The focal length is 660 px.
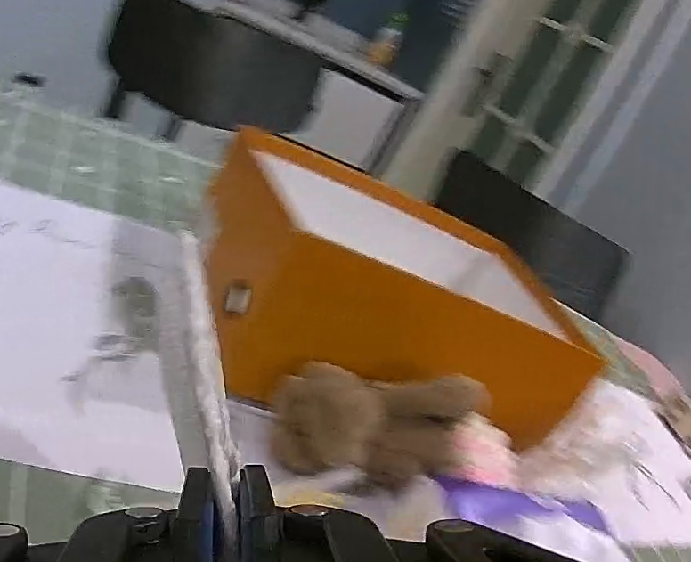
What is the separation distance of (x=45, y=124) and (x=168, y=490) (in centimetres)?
46.7

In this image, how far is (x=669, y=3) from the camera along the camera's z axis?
1397 millimetres

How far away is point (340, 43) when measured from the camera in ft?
8.168

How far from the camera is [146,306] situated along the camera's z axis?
0.462 m

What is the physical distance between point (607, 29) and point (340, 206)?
152.5 cm

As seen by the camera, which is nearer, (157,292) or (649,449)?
(157,292)

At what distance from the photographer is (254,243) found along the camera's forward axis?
41.9cm

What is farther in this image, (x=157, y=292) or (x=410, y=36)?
(x=410, y=36)

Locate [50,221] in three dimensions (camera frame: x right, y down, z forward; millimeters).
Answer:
(-231, -50, 488)

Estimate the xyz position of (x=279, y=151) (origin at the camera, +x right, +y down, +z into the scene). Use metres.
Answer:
(-0.054, -0.109, 0.551)

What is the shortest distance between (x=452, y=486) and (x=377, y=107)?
2.106 m

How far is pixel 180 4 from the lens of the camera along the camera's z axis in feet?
3.419

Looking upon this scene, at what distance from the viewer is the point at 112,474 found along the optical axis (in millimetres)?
317

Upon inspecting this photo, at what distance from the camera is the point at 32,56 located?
1820mm

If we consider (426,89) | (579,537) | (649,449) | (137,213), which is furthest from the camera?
(426,89)

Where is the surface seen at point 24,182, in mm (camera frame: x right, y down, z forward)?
(-270, -88, 516)

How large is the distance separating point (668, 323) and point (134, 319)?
3.699 feet

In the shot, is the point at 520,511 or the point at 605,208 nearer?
the point at 520,511

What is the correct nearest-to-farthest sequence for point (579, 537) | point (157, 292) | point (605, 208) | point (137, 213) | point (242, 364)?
point (579, 537)
point (242, 364)
point (157, 292)
point (137, 213)
point (605, 208)

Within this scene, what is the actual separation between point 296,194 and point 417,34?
83.52 inches

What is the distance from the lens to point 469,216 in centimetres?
107.7

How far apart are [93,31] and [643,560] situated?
1.955 meters

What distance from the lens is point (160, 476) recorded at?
335mm
